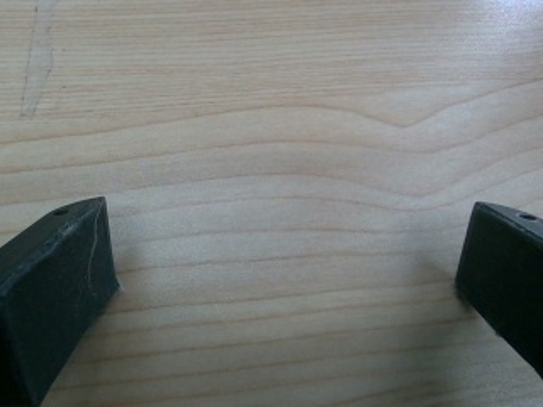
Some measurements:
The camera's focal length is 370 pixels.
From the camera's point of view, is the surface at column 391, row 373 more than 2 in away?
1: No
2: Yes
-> 2: Yes
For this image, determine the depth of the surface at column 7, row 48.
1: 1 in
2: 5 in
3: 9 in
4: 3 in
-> 2: 5 in
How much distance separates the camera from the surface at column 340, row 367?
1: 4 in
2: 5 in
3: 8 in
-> 1: 4 in
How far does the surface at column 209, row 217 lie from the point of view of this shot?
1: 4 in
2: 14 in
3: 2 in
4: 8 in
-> 1: 4 in
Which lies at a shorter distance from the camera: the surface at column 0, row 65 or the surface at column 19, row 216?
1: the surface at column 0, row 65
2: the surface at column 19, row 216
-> 2: the surface at column 19, row 216
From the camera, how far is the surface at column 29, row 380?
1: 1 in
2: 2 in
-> 2: 2 in
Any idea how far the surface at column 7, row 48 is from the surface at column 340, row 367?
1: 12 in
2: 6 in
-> 2: 6 in
